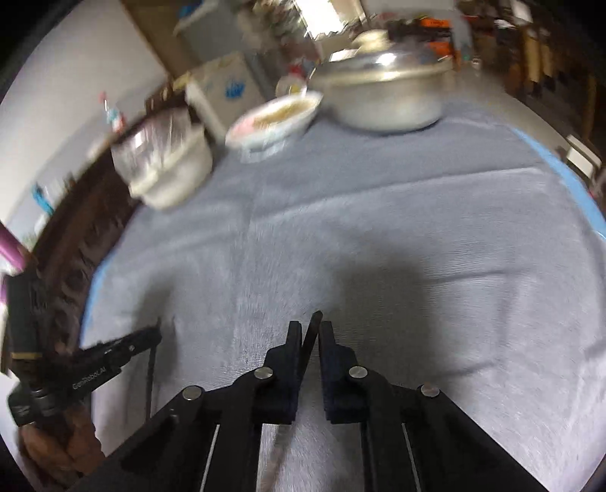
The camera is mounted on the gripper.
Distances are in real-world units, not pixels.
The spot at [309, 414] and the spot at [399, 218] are 0.17 m apart.
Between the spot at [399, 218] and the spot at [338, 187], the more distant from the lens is the spot at [338, 187].
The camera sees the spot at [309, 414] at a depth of 0.13 m.
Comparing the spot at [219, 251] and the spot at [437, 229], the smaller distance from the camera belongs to the spot at [437, 229].
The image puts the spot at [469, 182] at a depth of 0.18 m.
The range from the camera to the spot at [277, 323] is 0.17 m.
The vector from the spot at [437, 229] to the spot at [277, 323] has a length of 0.15 m.
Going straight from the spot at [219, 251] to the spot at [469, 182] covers 0.27 m.
